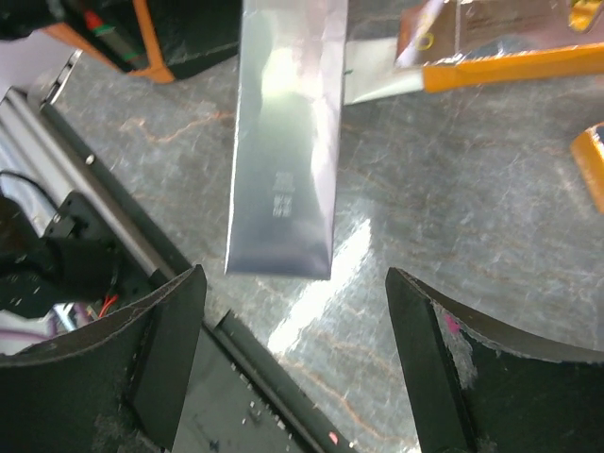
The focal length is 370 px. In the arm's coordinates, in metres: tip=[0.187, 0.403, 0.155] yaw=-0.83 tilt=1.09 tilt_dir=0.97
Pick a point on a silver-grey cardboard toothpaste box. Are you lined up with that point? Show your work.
Silver-grey cardboard toothpaste box: at (293, 38)
Spot straight below the gripper: (306, 279)
Offset right in the picture: about 0.003 m
Offset up in the picture: about 0.101 m
Picture right, in the arm's axes = (cos(yaw), sin(yaw)) = (cos(-0.83), sin(-0.83)) = (0.675, -0.738)
Picture up, in the arm's axes = (-sin(yaw), cos(yaw)) = (0.738, 0.675)
Move = offset right * picture right + offset up * picture up = 0.003 * (0.675, -0.738) + 0.101 * (0.738, 0.675) = (0.077, 0.066) m
Goal = tip + move = (0.187, 0.403) + (0.077, 0.066) = (0.264, 0.469) m
Length of the move = sqrt(0.077^2 + 0.066^2) = 0.101 m
Lined up (within 0.02 m)? 0.101 >= 0.02, so no
